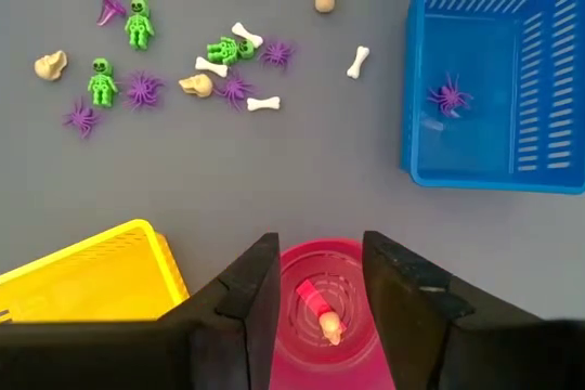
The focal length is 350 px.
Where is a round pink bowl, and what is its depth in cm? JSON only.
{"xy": [314, 364], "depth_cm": 26.3}
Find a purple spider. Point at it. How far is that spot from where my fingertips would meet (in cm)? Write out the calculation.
Where the fingertips would meet: at (319, 253), depth ~ 10.9 cm
Purple spider: at (81, 118), depth ~ 26.6 cm
Forward = object depth - fingertip depth = 26.6 - 10.9 = 15.7 cm
Right of the fingertips ~ -16.5 cm
Down from the fingertips ~ -7.5 cm
Straight-line distance = sqrt(forward**2 + right**2 + down**2) = sqrt(15.7**2 + (-16.5)**2 + (-7.5)**2) = 24.0 cm
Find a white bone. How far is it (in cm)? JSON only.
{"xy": [363, 50], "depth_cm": 26.8}
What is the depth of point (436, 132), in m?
0.270
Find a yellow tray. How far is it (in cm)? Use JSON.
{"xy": [109, 277], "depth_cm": 26.6}
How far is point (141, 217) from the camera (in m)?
0.268
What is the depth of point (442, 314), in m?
0.061
